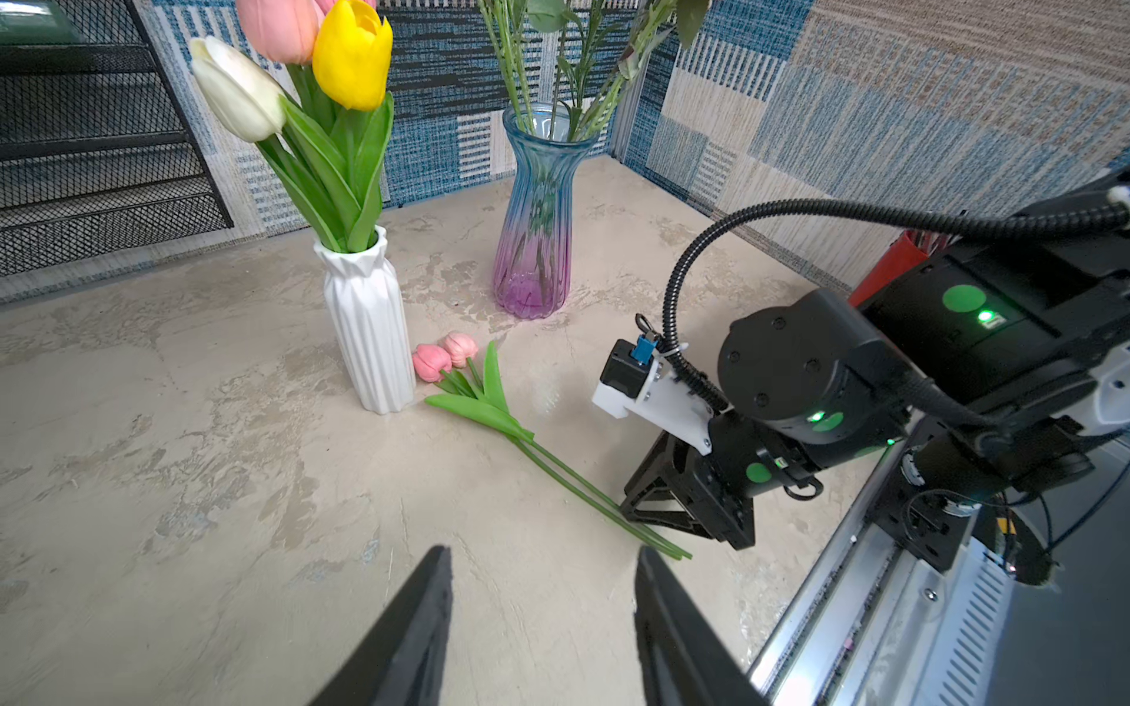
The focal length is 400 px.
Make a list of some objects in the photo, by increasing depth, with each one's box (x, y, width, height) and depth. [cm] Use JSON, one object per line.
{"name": "yellow tulip", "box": [313, 0, 80, 111], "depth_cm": 17.3}
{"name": "white tulip", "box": [189, 36, 96, 106], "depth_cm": 18.6}
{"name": "white ceramic vase", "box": [314, 225, 100, 189], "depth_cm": 30.5}
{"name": "pink tulip", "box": [413, 344, 39, 39], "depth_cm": 41.9}
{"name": "pink tulip", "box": [441, 332, 37, 36], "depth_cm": 43.8}
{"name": "blue purple glass vase", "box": [493, 104, 104, 215], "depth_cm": 48.8}

